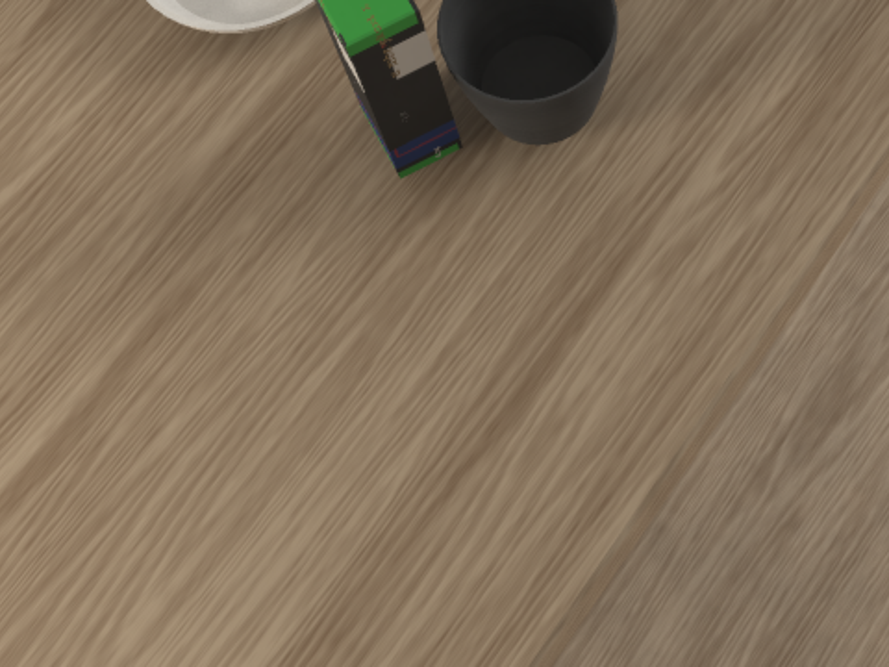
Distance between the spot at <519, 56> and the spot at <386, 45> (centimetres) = 10
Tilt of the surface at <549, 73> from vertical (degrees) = 90
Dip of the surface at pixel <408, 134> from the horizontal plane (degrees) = 90
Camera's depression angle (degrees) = 67
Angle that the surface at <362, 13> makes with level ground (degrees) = 0
